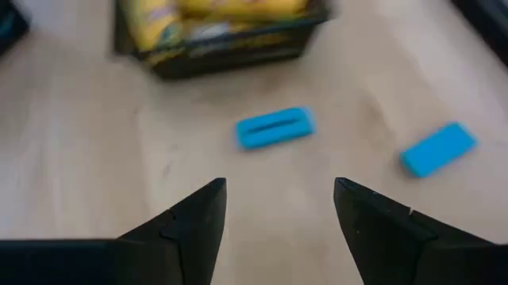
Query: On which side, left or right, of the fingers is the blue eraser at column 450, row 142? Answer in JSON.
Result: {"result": "right"}
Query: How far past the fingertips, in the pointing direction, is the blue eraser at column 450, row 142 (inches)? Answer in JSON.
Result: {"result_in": 3.0}
